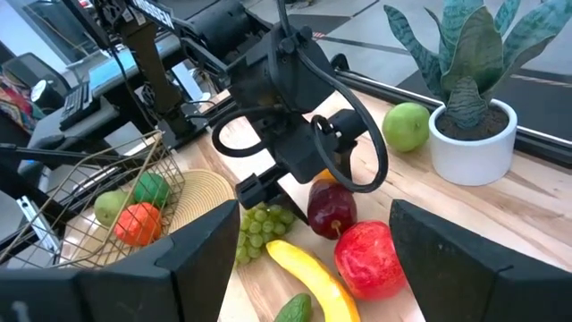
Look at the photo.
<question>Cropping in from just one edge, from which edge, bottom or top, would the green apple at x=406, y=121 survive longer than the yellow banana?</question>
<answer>Bottom.</answer>
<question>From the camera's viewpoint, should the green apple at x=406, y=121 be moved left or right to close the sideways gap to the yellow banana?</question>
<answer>Left.</answer>
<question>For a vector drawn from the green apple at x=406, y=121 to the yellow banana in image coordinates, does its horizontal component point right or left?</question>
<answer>Left.</answer>
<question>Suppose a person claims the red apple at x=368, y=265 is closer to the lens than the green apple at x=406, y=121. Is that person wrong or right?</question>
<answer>Right.</answer>
